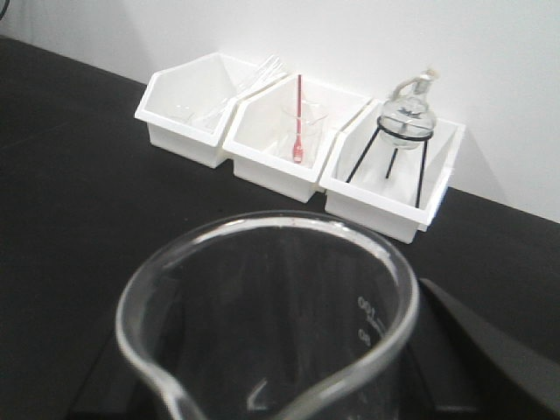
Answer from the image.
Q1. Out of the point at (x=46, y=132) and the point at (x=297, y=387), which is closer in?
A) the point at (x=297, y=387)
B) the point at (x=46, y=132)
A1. A) the point at (x=297, y=387)

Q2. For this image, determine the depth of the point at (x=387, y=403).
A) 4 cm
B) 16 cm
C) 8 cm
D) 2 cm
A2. C) 8 cm

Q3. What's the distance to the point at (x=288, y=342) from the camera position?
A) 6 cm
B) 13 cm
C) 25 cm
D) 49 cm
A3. B) 13 cm

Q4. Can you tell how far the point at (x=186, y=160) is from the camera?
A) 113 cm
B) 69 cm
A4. B) 69 cm

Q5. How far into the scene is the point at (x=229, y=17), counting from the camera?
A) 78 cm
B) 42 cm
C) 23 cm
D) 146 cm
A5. A) 78 cm

